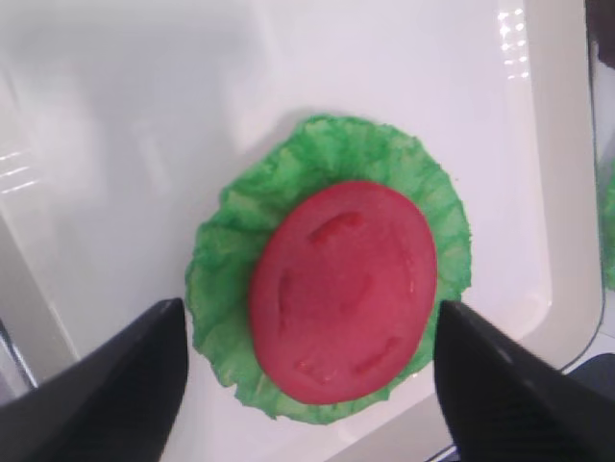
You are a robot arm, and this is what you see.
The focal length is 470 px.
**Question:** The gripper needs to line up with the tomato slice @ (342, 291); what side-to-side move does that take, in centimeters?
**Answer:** right by 1.1 centimeters

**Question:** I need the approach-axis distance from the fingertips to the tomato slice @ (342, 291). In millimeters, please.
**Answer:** 40 millimeters

